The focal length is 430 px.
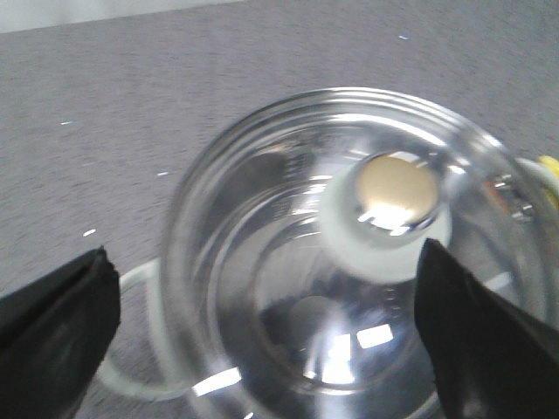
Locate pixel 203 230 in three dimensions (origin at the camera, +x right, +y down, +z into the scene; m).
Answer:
(-0.050, 0.027, 0.279)

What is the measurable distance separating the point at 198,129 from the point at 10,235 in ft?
0.668

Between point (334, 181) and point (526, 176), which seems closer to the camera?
point (334, 181)

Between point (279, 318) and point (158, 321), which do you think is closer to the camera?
point (158, 321)

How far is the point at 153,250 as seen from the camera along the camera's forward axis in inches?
15.29

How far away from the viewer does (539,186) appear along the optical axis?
0.277 m

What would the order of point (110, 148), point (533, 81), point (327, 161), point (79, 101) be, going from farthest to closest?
point (533, 81), point (79, 101), point (110, 148), point (327, 161)

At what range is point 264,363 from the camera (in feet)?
1.086

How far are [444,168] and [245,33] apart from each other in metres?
0.356

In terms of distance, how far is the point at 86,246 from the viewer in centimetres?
38.7

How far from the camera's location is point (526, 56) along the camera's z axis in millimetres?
570

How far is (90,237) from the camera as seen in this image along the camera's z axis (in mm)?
393

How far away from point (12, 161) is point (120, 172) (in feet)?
0.355

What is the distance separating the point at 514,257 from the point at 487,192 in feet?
0.154

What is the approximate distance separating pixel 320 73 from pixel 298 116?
0.245m

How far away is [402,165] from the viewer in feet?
0.688

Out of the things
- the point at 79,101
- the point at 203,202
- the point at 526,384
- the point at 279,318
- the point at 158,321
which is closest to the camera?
the point at 526,384

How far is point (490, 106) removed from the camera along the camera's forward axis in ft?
1.686

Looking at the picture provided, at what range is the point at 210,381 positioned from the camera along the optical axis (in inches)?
8.38

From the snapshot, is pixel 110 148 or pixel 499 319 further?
pixel 110 148

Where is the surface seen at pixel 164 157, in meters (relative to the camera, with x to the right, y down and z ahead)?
(-0.120, -0.034, 0.446)

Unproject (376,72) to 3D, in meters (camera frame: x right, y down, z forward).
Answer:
(0.119, -0.146, 0.535)

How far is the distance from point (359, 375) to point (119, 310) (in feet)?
0.913
